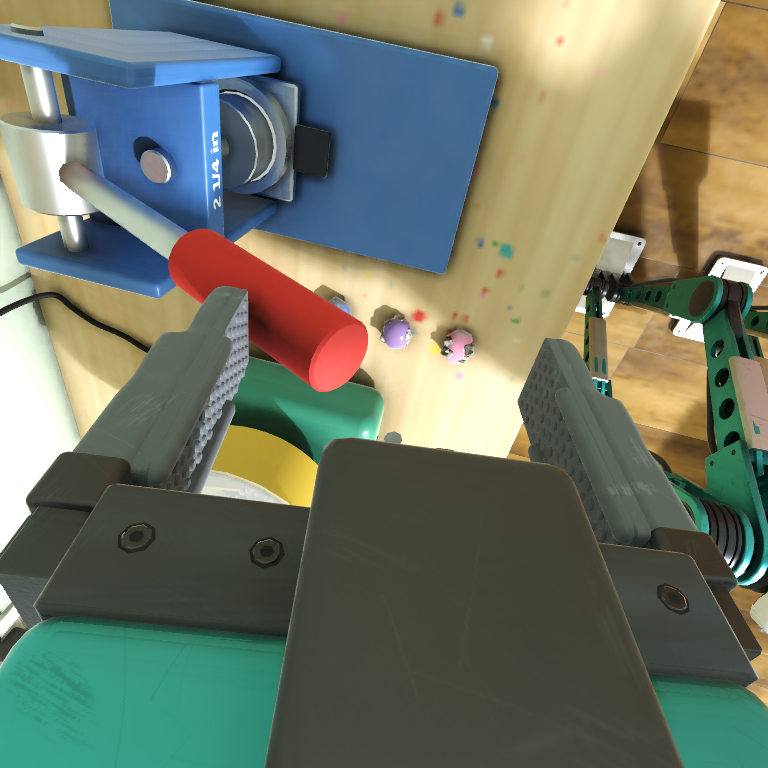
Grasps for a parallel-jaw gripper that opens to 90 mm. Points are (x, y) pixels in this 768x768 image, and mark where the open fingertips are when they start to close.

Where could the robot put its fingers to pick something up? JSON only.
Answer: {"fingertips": [[373, 321], [423, 338]]}

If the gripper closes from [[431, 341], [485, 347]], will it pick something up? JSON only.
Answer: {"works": true}

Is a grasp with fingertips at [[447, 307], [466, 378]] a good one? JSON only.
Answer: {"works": true}

